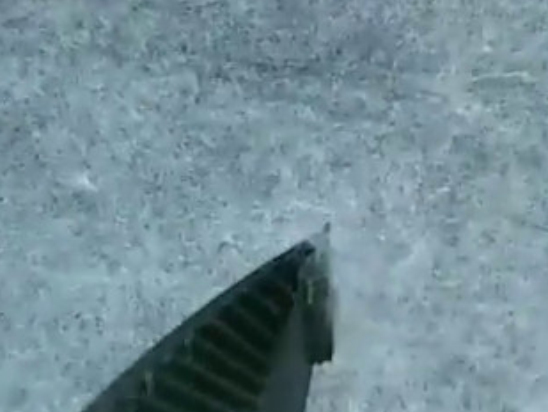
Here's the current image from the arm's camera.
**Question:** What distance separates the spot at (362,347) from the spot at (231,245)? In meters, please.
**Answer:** Approx. 0.038 meters.

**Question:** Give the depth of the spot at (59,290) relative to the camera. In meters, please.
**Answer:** Approx. 0.201 meters.

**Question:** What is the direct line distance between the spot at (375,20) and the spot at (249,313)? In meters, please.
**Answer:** Approx. 0.085 meters.

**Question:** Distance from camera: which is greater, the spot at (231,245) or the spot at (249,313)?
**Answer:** The spot at (231,245).

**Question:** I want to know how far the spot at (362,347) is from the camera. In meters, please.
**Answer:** Approx. 0.182 meters.

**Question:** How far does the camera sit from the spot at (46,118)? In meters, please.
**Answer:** Approx. 0.199 meters.

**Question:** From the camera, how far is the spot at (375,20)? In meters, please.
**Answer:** Approx. 0.175 meters.

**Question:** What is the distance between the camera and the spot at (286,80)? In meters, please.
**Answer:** Approx. 0.181 meters.

